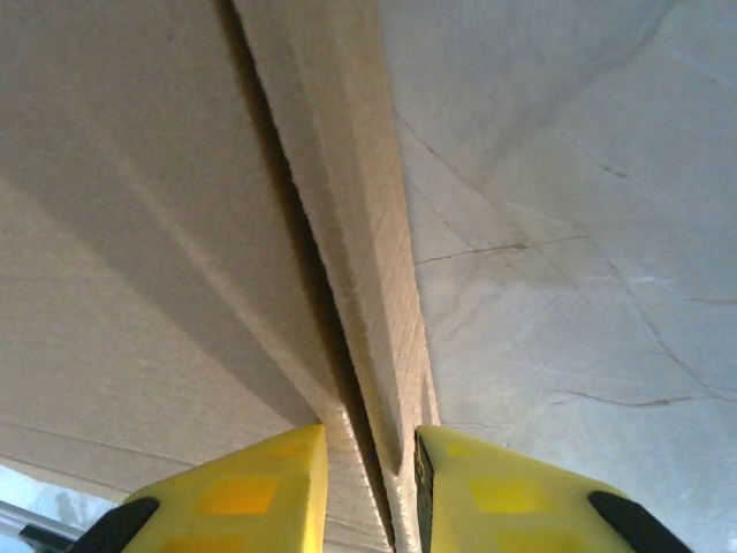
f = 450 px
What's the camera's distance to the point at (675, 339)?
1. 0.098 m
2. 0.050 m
1. 0.098 m
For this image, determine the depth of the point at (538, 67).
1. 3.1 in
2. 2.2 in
1. 3.1 in
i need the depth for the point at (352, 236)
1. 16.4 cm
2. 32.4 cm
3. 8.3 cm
3. 8.3 cm
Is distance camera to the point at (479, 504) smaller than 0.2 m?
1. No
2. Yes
2. Yes
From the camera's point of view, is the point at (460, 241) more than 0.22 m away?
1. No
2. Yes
1. No
